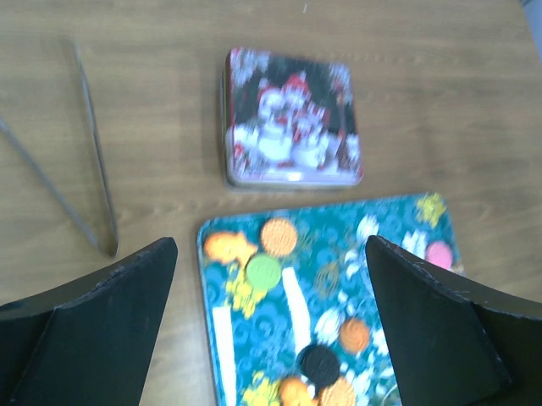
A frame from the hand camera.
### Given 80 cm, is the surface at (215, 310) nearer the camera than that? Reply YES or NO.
YES

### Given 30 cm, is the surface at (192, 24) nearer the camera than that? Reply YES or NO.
NO

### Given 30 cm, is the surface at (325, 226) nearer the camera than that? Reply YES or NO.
NO

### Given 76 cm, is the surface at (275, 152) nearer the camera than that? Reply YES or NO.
YES

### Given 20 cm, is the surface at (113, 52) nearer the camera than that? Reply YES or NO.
NO

